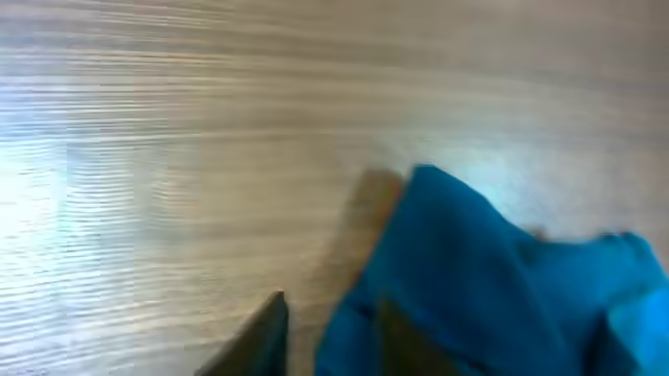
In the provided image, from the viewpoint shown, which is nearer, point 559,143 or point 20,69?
point 20,69

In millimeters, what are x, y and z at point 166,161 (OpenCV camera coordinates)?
(-88, -14, 177)

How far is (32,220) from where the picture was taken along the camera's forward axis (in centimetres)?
15.7

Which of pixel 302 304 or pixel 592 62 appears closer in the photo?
pixel 302 304

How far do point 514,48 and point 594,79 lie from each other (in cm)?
8.6

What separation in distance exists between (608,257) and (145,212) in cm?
30.3

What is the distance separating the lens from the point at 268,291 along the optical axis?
187 mm

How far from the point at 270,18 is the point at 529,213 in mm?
223

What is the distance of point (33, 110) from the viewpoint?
161mm

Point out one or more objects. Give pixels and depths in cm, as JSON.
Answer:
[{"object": "garment", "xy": [502, 282], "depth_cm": 20.5}]

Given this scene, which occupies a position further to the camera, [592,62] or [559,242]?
[592,62]

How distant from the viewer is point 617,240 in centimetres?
25.0

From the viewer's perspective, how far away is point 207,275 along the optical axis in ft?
0.583

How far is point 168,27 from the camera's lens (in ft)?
0.600

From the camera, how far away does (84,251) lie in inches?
6.38

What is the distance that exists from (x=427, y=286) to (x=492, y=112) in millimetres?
137

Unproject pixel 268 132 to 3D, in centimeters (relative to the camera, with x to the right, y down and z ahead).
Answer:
(-3.9, -3.2, 19.4)

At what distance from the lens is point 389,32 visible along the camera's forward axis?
0.738 feet
